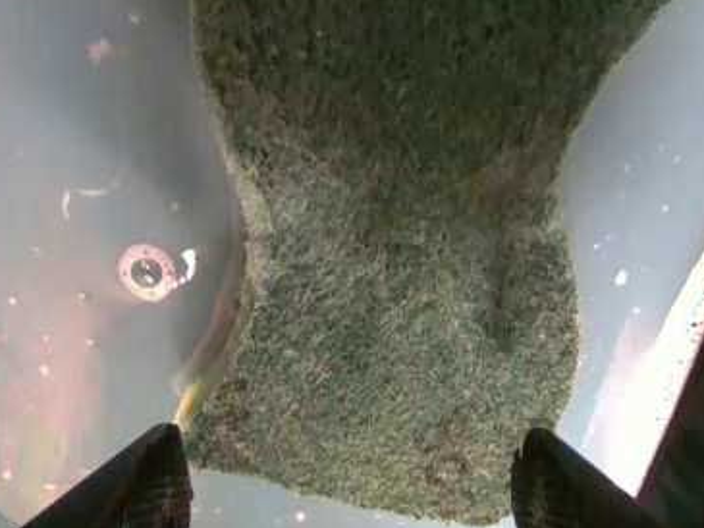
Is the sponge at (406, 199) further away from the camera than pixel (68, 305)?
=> no
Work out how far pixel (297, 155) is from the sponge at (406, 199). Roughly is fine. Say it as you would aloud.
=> two centimetres
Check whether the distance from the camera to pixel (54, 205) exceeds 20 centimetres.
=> no
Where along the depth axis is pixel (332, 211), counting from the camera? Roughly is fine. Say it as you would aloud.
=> ten centimetres
